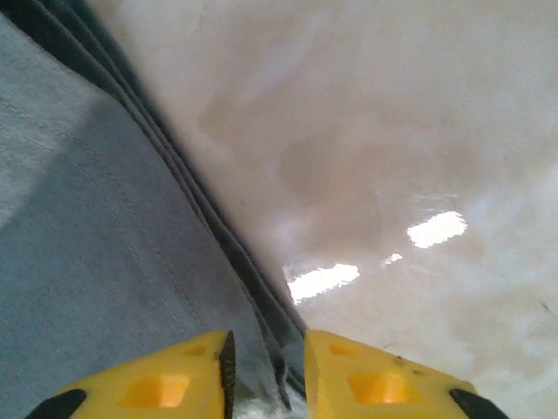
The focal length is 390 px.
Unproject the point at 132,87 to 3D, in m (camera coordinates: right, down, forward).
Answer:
(-0.040, -0.033, 0.102)

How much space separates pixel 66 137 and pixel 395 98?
9.0cm

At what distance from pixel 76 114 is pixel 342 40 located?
73 mm

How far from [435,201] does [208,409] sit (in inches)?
3.13

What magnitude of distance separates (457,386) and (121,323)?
0.099 m

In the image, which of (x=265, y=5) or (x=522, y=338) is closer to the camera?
(x=265, y=5)

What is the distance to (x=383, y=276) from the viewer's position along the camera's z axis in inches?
4.63

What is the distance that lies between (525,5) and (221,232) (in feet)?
0.316

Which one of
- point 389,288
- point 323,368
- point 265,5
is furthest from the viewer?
point 389,288

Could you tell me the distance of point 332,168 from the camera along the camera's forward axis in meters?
0.107

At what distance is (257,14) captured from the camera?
0.095 m

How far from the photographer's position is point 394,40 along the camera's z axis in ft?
0.314

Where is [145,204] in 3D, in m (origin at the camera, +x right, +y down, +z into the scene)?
(-0.038, -0.001, 0.109)

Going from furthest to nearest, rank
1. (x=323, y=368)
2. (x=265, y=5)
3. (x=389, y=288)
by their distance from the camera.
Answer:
(x=389, y=288), (x=265, y=5), (x=323, y=368)

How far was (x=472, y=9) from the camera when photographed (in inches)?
3.65

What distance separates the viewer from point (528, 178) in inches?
4.16

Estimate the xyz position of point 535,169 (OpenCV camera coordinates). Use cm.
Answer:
(6.9, -1.1, 10.5)

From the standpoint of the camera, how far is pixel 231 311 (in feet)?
0.385

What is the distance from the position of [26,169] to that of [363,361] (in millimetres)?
104

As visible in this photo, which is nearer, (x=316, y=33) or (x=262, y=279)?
(x=316, y=33)

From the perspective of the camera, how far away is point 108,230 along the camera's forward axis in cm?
11.3

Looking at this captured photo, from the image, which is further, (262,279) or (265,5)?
(262,279)

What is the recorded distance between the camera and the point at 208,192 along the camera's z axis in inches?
4.38
